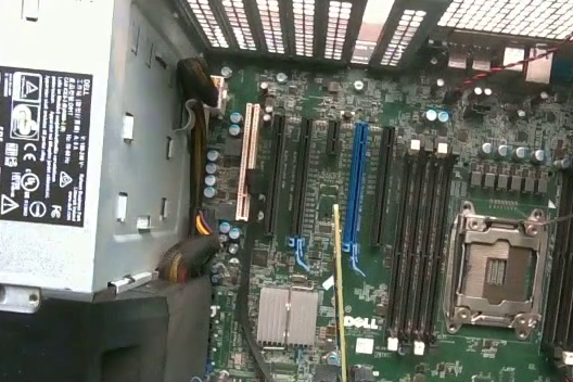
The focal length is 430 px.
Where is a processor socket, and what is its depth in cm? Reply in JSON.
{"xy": [497, 270], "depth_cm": 32.8}
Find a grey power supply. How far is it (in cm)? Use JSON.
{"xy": [43, 137], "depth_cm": 17.8}
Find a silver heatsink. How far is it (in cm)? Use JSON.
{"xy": [289, 316], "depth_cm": 32.2}
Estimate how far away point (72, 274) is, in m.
0.18
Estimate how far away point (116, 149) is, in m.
0.19
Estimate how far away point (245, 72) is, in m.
0.32
